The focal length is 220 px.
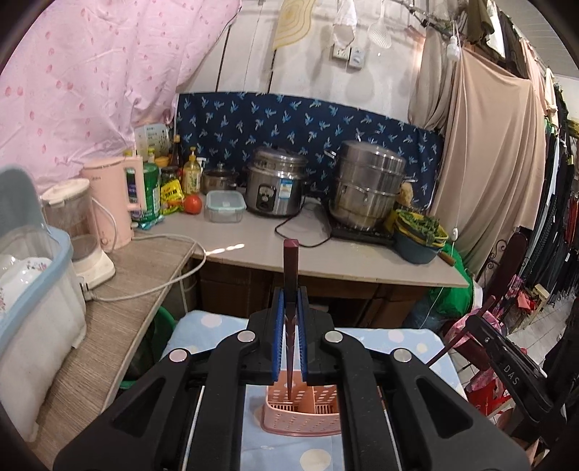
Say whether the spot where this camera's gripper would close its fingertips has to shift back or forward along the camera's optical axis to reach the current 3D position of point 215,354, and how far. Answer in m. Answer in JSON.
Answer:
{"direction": "back", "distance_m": 0.063}

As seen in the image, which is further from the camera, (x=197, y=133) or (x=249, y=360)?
(x=197, y=133)

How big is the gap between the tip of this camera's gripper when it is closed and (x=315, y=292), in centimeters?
70.0

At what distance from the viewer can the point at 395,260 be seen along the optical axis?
778 mm

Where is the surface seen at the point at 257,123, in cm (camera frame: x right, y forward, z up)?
(-16.1, 98.0, 54.0)

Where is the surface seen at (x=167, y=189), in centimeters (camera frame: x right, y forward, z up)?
(-51.4, 81.5, 19.0)

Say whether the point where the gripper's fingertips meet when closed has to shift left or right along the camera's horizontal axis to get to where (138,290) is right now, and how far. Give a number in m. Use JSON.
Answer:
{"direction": "left", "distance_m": 0.336}

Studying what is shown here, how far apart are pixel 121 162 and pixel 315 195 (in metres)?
0.954

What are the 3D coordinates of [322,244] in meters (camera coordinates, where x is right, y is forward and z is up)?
(0.117, 0.793, -0.034)

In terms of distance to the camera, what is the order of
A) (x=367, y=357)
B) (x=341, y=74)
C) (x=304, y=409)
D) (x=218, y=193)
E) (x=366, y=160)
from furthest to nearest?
(x=341, y=74) → (x=218, y=193) → (x=366, y=160) → (x=304, y=409) → (x=367, y=357)

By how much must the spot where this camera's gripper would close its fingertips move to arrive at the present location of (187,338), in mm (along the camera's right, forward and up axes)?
(-218, 269, -186)

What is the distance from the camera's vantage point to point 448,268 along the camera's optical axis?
0.792m

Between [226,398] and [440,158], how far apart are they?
52.68 inches

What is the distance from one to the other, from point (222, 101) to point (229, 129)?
0.505ft

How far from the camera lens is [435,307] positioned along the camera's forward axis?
0.892 m

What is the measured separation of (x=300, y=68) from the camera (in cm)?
93.0

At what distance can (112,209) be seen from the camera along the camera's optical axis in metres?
0.447

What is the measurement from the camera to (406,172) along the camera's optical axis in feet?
3.402

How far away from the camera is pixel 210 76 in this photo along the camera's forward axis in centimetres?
92.7

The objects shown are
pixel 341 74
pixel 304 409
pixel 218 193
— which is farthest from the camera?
pixel 341 74

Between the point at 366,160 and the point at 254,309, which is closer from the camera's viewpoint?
the point at 366,160

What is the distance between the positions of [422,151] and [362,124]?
0.361 meters

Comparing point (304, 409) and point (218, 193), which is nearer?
point (304, 409)

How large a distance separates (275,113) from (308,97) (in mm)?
227

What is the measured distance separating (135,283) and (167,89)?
0.856 m

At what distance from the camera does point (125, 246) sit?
510mm

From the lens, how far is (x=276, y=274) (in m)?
0.763
